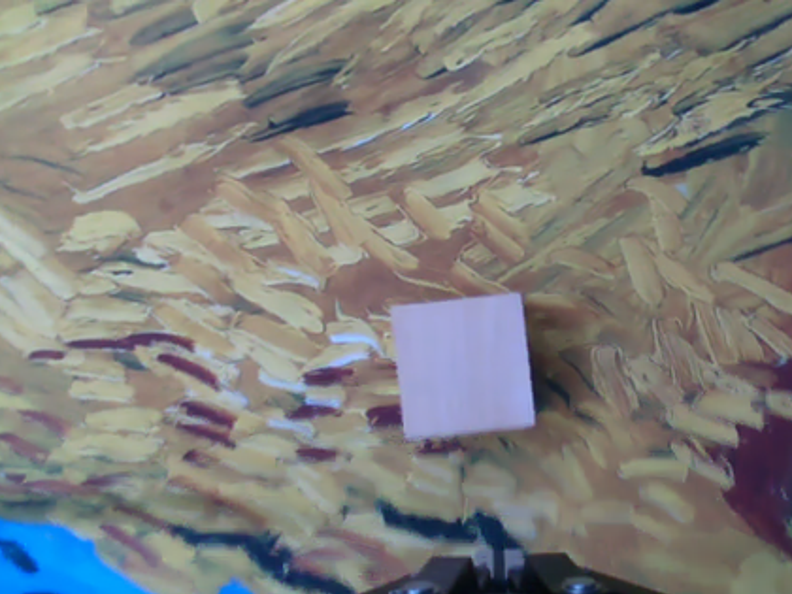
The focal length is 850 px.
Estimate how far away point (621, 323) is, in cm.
46.0
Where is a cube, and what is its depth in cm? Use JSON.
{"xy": [461, 336], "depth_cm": 39.8}
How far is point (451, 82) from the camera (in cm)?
45.3
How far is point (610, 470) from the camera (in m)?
0.464
